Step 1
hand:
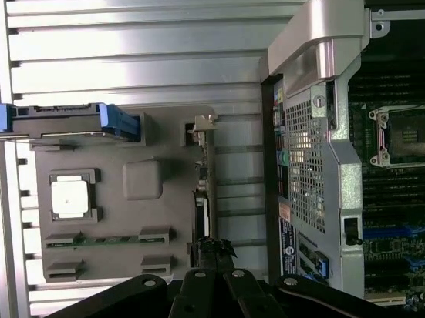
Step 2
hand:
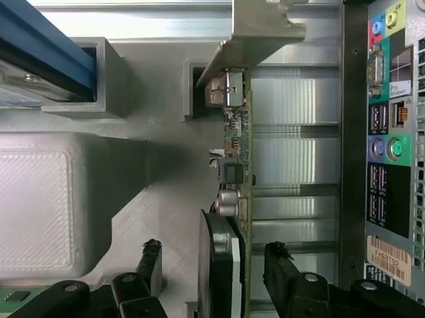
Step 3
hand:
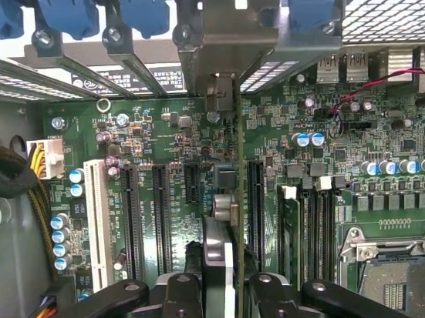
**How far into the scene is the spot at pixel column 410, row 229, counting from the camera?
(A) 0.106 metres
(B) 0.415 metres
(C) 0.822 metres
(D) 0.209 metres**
D

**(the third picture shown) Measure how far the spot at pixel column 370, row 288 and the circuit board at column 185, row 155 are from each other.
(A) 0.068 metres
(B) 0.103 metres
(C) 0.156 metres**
C

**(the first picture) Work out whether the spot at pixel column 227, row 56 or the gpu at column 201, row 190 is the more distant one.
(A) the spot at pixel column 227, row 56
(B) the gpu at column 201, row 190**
A

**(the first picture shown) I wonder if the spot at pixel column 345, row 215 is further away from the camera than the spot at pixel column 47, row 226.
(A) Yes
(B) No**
B

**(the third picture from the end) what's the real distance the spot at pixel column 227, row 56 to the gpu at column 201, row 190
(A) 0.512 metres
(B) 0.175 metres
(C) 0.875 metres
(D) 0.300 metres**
B

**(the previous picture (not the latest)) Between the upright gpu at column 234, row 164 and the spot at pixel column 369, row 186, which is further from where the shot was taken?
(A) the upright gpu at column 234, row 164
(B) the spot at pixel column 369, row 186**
B

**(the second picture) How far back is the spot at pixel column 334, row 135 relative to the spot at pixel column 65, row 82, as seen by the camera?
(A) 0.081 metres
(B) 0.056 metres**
A

